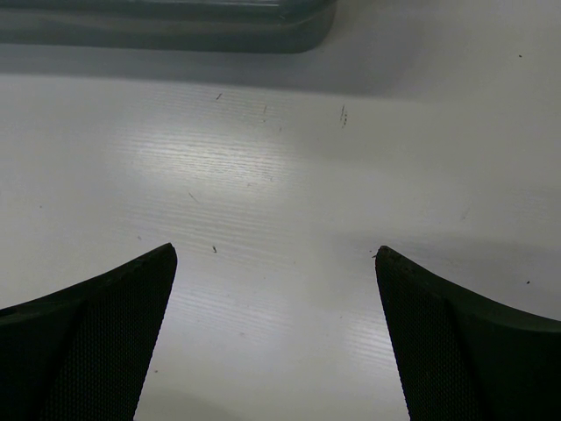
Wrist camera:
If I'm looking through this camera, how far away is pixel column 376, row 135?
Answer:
29.7 cm
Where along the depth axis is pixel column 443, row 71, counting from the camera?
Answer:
28.3 cm
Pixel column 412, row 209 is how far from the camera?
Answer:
29.6 cm
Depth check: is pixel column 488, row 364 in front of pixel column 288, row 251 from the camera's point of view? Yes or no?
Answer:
yes
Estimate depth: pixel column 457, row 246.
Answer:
29.1 cm
